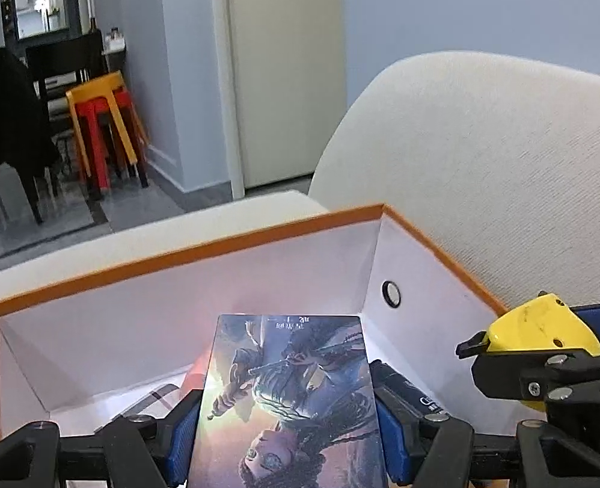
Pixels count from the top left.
(1) Give the pixel coordinates of a cream sofa. It may not be in the frame, in which case answer "not visible".
Solution: column 560, row 179
